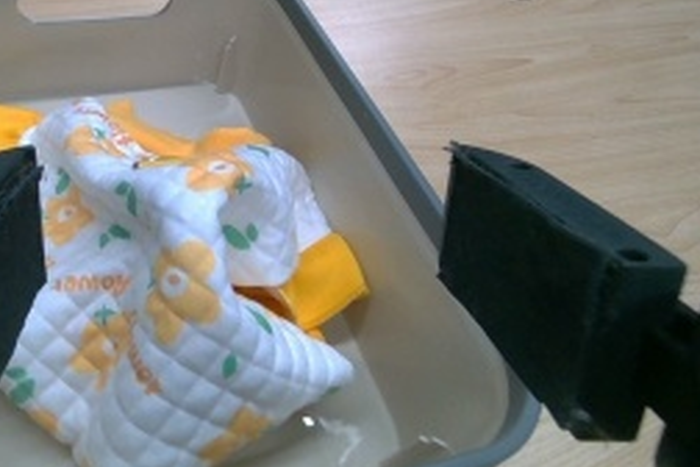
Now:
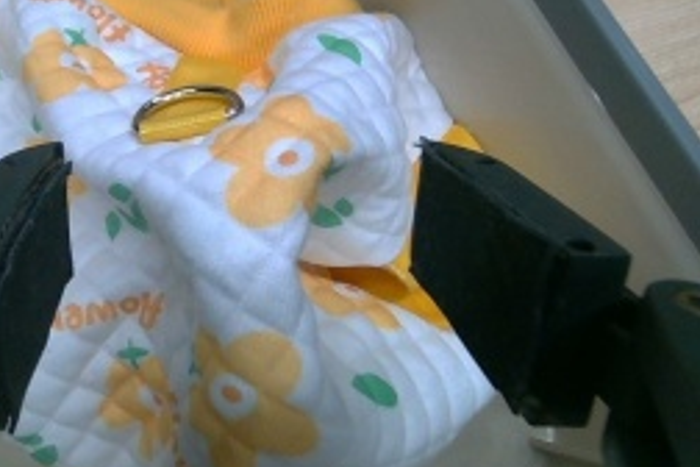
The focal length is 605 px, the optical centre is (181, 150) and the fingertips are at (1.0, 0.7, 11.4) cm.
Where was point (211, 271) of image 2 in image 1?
[172, 211]
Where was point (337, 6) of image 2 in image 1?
[260, 142]
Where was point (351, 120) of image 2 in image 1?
[257, 168]
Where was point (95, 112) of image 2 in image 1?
[108, 162]
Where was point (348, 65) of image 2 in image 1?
[261, 154]
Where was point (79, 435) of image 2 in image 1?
[52, 376]
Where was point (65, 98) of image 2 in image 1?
[90, 154]
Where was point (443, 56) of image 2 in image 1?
[327, 194]
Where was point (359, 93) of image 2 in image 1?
[265, 164]
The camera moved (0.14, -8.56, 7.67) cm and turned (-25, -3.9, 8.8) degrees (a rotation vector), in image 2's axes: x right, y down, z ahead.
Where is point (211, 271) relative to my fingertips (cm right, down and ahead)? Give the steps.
Match in image 1: (172, 211)
Lens distortion: small
Without the rotation = (172, 211) rotated by (25, 3.9, -8.8) degrees = (203, -63)
Shift in y = -63 - 271 = -334 px
Pixels from centre = -63 - 150 = -213 px
Depth = (focal length * move down - pixels from centre * move ahead) / shift = (605 * (-8.56) - (-213) * 7.67) / (-334) = (-5178.8 - (-1633.71)) / (-334) = -3545.09 / (-334) = 10.6 cm
Right of the camera = (x - centre x) * depth / focal length = (211 - 181) * 10.6 / 605 = 0.5 cm
Down from the camera = (y - centre y) * depth / focal length = (271 - 150) * 10.6 / 605 = 2.1 cm
Offset = (right, down, depth) - fingertips = (0.5, 2.1, 10.6) - (1.0, 0.7, 11.4) = (-0.5, 1.4, -0.8) cm
Would closing now pinch that exact spot? maybe
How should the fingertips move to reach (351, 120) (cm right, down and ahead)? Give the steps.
Match in image 1: (257, 168)
Lens distortion: small
Without the rotation = (257, 168) rotated by (25, 3.9, -8.8) degrees = (289, -128)
Shift in y = -128 - 120 = -248 px
Pixels from centre = -128 - 150 = -278 px
Depth = (focal length * move down - pixels from centre * move ahead) / shift = (605 * (-8.56) - (-278) * 7.67) / (-248) = (-5178.8 - (-2132.26)) / (-248) = -3046.54 / (-248) = 12.3 cm
Right of the camera = (x - centre x) * depth / focal length = (351 - 181) * 12.3 / 605 = 3.5 cm
Down from the camera = (y - centre y) * depth / focal length = (120 - 150) * 12.3 / 605 = -0.6 cm
Offset = (right, down, depth) - fingertips = (3.5, -0.6, 12.3) - (1.0, 0.7, 11.4) = (2.5, -1.3, 0.9) cm
Would closing now pinch that exact spot? maybe
